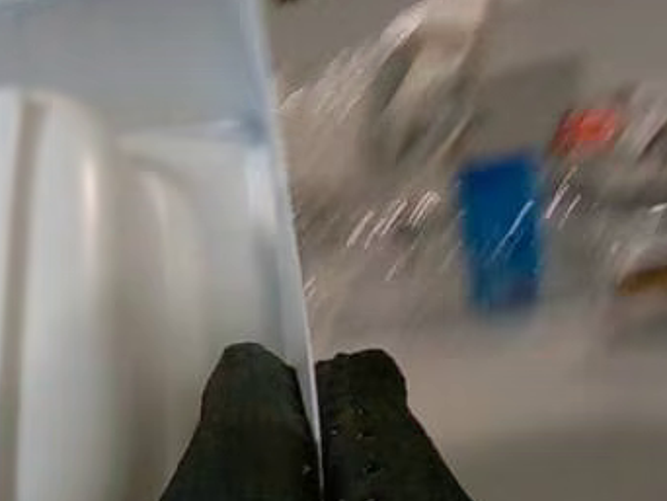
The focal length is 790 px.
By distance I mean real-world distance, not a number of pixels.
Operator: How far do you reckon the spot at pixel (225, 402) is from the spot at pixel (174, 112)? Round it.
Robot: 3 in
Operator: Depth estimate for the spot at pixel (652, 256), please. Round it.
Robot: 9 in
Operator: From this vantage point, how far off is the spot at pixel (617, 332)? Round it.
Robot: 9 in
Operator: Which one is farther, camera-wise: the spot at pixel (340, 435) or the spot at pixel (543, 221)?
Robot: the spot at pixel (543, 221)
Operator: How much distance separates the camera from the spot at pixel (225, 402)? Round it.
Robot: 3 in
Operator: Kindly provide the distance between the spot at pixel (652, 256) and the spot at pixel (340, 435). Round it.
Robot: 7 in
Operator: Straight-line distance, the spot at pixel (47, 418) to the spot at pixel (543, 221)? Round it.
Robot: 8 in
